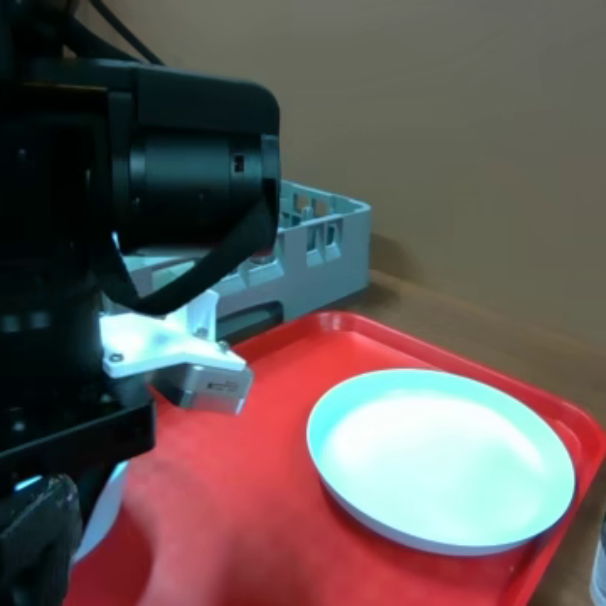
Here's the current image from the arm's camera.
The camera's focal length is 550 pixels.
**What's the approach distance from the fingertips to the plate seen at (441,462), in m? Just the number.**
0.235

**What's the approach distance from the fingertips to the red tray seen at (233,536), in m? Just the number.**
0.160

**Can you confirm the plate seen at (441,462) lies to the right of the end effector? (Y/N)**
Y

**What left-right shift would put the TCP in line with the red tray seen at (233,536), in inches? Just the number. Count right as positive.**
-2.5

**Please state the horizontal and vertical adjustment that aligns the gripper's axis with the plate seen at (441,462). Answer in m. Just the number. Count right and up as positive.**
(0.070, -0.194)

